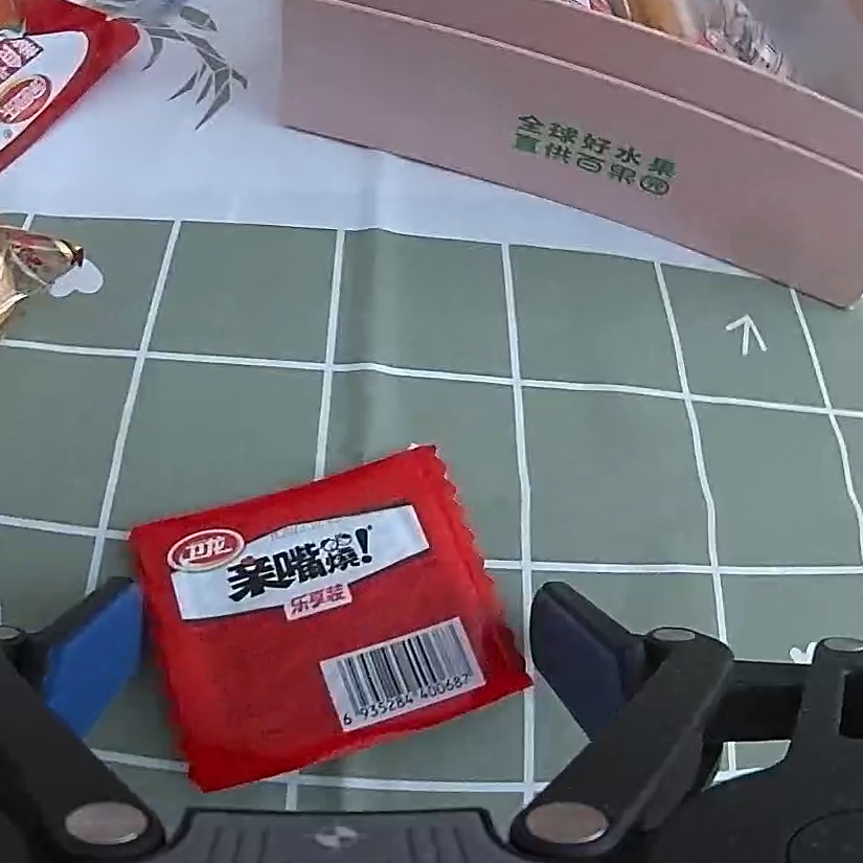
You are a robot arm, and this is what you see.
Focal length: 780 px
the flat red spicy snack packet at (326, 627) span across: 0.070 meters
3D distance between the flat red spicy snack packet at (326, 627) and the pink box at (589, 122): 0.151 meters
